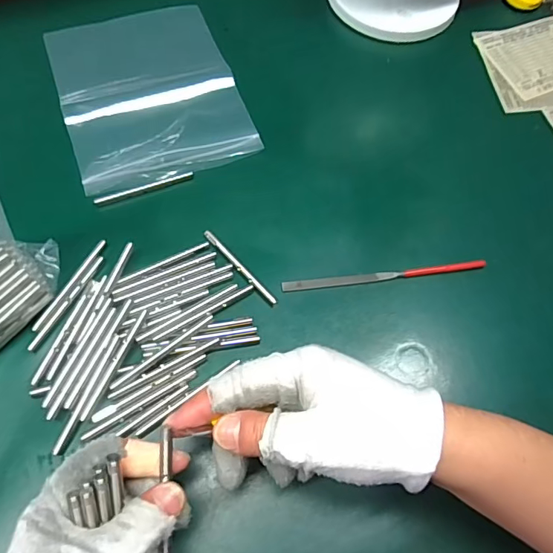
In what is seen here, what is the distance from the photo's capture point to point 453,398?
12.95 inches

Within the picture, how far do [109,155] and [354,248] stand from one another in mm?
213

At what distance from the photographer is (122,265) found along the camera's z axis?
34.8 centimetres

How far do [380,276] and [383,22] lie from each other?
0.898 feet

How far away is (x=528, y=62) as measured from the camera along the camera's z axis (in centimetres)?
47.2

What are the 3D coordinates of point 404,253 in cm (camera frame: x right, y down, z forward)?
(10.1, -1.8, 37.4)

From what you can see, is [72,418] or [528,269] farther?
[528,269]

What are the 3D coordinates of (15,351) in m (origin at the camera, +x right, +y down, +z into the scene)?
(-0.172, 0.049, 0.326)

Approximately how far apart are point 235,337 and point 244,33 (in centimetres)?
31.1

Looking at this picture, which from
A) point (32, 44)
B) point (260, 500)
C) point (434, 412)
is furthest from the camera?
point (32, 44)

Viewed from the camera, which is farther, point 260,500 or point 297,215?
point 297,215

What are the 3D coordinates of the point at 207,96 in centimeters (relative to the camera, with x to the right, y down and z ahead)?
(-6.2, -16.2, 43.0)

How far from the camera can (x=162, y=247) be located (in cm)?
37.3

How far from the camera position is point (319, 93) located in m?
0.454

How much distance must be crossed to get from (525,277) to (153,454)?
0.977ft

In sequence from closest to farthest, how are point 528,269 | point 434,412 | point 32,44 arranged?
point 434,412 < point 528,269 < point 32,44

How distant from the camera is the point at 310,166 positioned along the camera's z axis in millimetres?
410

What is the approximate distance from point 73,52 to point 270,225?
0.855ft

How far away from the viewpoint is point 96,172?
15.22 inches

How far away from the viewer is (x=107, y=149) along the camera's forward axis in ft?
1.307

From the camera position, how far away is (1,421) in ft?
1.013

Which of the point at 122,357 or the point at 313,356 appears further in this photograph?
the point at 122,357

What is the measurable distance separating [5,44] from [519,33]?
19.90 inches
